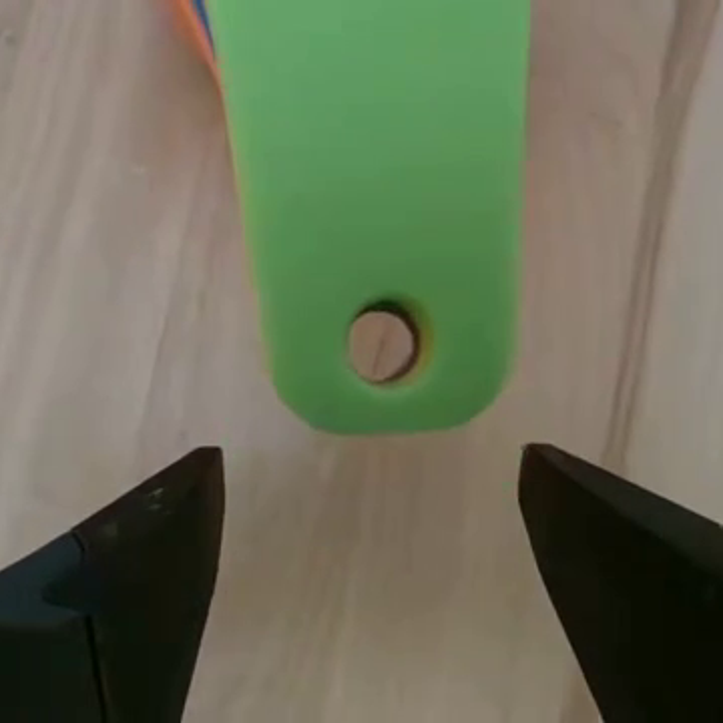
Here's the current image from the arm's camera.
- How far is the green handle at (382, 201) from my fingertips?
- Around 5.0 cm, I'd say.
